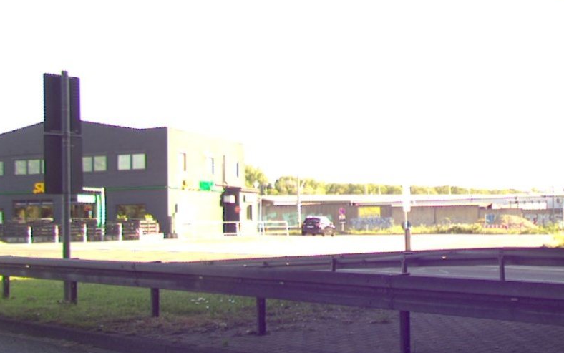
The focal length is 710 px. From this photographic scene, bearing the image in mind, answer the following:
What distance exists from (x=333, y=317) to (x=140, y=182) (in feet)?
140

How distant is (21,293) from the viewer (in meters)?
13.8

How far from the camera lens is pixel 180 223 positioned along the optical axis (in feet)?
162

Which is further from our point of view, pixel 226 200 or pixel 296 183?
pixel 296 183

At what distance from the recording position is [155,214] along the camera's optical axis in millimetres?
49715

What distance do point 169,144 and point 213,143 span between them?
5.41 meters

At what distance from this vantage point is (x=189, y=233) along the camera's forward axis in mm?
51418

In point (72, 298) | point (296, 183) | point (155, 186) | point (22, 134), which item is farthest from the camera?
point (296, 183)

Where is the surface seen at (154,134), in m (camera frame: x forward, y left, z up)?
(49.92, 8.26, 2.63)

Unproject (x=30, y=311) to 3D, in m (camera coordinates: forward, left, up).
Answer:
(10.63, 3.46, -1.85)

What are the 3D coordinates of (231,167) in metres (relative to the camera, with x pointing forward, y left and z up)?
(58.33, 3.79, 0.70)

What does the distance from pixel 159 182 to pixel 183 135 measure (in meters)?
3.75

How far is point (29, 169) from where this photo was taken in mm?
54848

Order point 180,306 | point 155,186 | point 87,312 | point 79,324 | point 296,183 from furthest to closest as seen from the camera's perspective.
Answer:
point 296,183 → point 155,186 → point 180,306 → point 87,312 → point 79,324

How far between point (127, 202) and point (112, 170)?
2.51m

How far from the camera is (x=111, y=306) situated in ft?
36.0

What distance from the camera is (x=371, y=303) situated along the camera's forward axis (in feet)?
20.3

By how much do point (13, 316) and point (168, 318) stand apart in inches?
96.7

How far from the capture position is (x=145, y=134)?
166ft

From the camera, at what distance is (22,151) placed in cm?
5518

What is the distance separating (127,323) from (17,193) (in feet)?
159

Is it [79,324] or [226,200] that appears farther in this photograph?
[226,200]

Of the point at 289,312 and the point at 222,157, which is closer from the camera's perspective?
the point at 289,312
